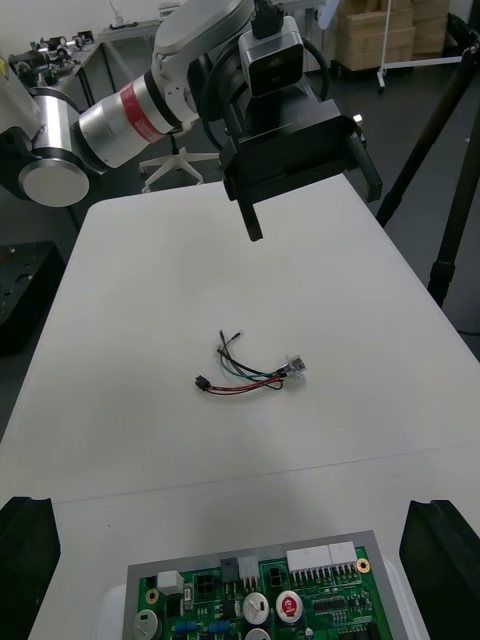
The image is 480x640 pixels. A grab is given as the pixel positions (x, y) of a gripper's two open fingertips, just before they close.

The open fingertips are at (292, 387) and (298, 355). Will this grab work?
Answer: Yes

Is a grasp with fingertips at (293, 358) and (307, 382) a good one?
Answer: Yes

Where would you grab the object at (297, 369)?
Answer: [[284, 358], [306, 387]]

